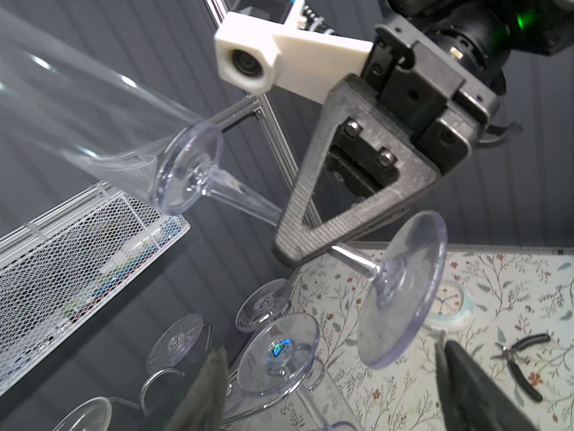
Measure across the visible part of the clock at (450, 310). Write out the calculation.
True size ≈ 9.1 cm
Edges: (443, 330), (461, 285)
Size in pixels = √((461 − 443)² + (330 − 285)²) = 48 px
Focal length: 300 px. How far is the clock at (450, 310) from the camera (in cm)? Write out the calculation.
Depth = focal length × true size ÷ size in pixels = 300 × 9.1 ÷ 48 = 56.9 cm
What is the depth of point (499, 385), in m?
0.470
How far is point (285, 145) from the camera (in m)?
0.875
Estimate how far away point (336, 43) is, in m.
0.159
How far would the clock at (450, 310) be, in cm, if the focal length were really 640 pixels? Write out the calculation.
Depth = focal length × true size ÷ size in pixels = 640 × 9.1 ÷ 48 = 121.3 cm
